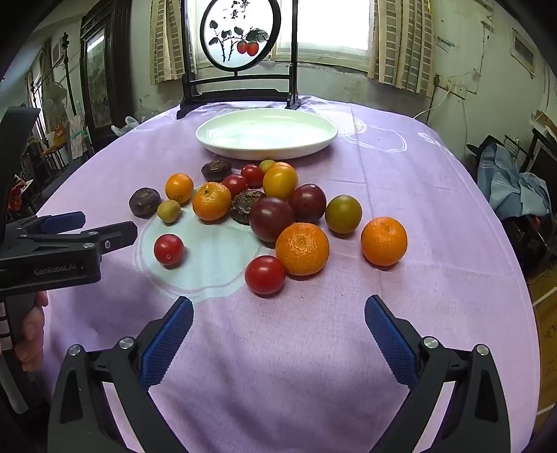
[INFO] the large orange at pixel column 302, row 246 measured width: 43 mm
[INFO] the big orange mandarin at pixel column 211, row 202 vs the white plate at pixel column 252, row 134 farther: the white plate
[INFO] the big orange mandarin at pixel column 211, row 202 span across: 43 mm
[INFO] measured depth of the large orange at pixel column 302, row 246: 164 mm
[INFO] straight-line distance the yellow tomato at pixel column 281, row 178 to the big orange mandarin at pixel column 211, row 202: 75 mm
